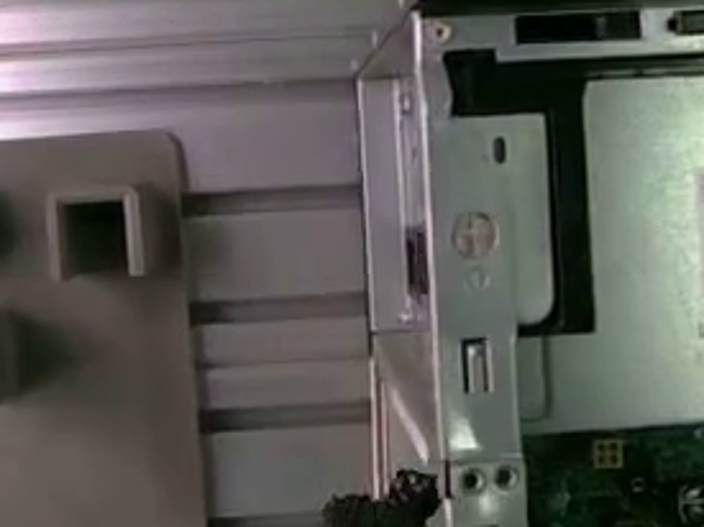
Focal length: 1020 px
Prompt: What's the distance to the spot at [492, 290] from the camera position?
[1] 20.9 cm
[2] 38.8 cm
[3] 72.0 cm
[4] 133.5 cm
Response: [1]

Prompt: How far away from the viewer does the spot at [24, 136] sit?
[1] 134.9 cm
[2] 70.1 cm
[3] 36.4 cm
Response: [3]

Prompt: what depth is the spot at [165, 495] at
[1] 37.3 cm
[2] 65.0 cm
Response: [1]

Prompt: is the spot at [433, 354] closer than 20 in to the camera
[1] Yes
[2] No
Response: [1]

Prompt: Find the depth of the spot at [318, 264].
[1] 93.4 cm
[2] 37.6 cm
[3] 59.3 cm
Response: [2]

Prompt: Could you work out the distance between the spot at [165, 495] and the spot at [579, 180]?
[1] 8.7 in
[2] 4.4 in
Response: [1]

